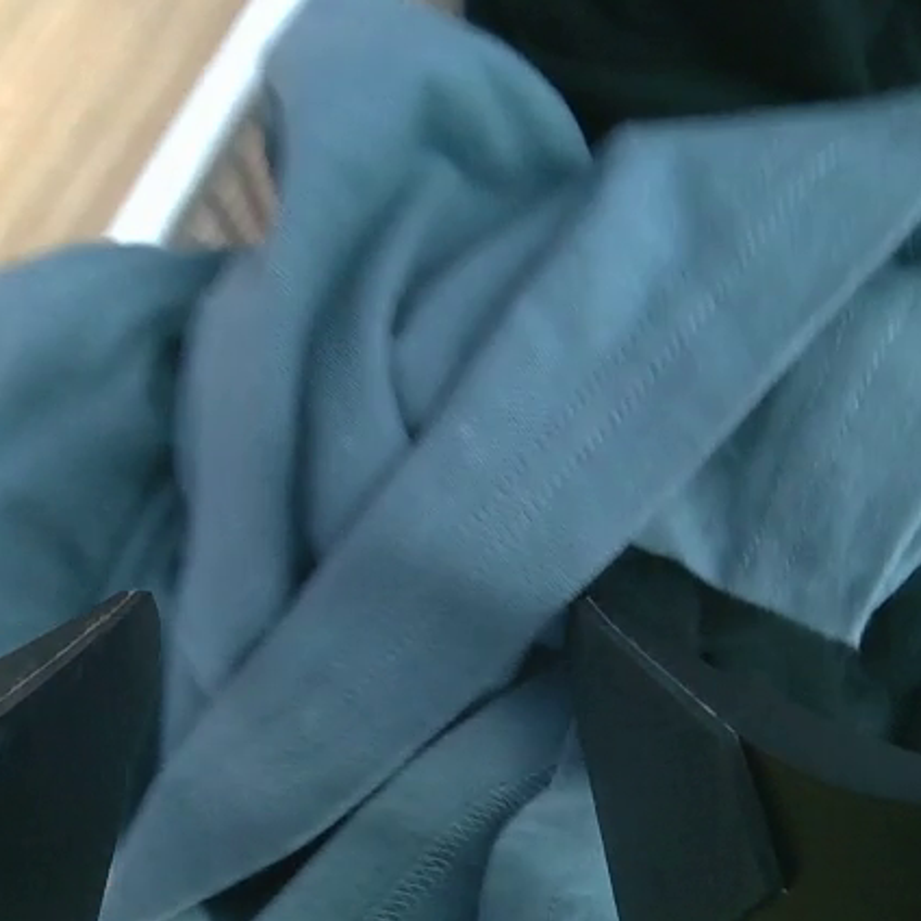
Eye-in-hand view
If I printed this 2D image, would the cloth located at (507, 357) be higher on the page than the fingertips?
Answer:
Yes.
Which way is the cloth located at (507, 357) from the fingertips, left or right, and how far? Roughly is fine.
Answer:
Right: 2 cm.
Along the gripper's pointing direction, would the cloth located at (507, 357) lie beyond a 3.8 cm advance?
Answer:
No.
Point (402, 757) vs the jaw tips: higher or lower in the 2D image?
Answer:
Lower.
